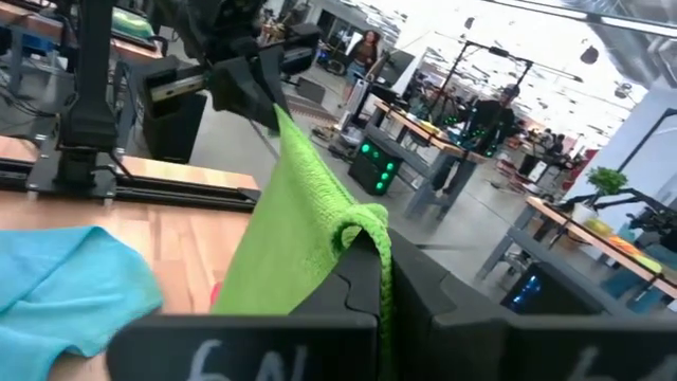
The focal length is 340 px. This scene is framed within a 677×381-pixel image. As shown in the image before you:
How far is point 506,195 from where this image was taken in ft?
16.915

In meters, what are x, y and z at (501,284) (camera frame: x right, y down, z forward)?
(1.467, 0.845, 3.072)

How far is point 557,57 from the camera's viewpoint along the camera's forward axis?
4516 mm

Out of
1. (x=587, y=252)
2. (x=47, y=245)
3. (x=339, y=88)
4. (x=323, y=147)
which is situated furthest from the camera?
(x=339, y=88)

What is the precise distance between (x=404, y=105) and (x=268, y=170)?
71.14 inches

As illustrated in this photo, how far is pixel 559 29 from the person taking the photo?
4449mm

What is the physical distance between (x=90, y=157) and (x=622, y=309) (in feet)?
10.147

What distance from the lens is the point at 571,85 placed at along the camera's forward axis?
14.867ft

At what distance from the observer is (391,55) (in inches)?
155.82

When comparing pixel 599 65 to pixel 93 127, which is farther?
pixel 599 65

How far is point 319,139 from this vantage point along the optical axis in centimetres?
423.1

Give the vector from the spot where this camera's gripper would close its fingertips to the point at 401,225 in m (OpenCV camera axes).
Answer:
(0.580, 0.318, 3.136)

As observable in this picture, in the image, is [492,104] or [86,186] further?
[492,104]

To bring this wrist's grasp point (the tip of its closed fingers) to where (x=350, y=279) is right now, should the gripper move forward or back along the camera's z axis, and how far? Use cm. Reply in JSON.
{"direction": "back", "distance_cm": 3.8}

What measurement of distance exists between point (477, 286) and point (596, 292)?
2.648ft

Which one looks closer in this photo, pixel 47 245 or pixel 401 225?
pixel 47 245

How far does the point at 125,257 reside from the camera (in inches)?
20.88

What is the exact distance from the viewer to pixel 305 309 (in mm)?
61

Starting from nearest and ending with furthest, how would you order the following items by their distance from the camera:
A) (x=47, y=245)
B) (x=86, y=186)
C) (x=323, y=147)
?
(x=47, y=245) < (x=86, y=186) < (x=323, y=147)

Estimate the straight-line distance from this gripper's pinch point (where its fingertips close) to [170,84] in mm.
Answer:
256

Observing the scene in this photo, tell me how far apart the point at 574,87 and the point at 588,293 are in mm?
3280

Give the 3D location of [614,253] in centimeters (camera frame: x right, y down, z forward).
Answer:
(186.8, 42.9, 230.6)

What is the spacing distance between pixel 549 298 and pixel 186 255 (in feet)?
8.817

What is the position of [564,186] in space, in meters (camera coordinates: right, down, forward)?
(3.078, -0.047, 4.650)

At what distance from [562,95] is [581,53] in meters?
0.548

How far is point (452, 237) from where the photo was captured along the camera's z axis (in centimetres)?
353.0

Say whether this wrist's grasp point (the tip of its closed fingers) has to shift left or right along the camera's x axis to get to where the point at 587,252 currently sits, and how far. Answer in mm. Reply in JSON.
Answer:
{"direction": "right", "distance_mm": 1980}
